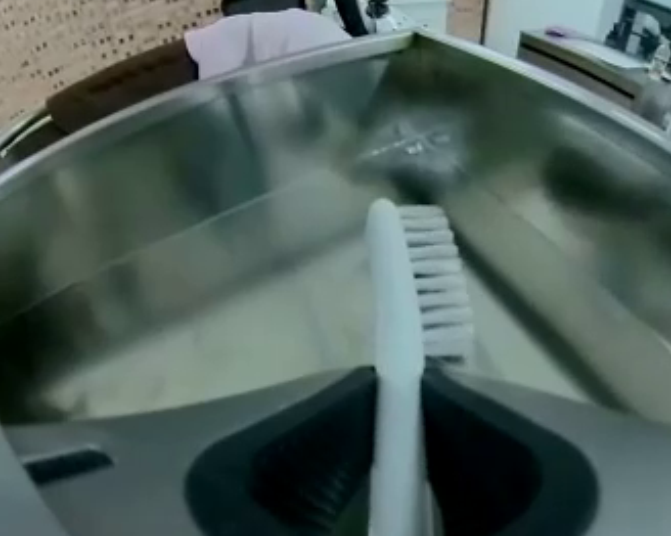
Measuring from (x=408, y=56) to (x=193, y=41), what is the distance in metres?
0.329

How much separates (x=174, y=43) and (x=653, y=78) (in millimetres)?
1668

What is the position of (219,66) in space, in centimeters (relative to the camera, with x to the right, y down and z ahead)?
(-16.1, -25.2, 35.1)

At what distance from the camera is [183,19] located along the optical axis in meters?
2.127

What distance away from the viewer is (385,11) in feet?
5.688

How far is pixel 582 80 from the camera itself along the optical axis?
97.7cm

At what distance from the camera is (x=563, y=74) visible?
1060 millimetres

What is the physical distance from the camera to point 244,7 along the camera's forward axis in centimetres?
146.0

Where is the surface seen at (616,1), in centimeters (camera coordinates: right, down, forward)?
(194.4, -186.8, 112.4)

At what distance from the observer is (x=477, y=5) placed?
2.308 m

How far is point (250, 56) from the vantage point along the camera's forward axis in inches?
13.64

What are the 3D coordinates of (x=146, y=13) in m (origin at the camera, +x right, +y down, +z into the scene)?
(-1.744, -2.041, 1.997)

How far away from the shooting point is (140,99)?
0.361 metres

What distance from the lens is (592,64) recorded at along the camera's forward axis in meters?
0.877

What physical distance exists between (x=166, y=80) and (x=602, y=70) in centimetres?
155.8
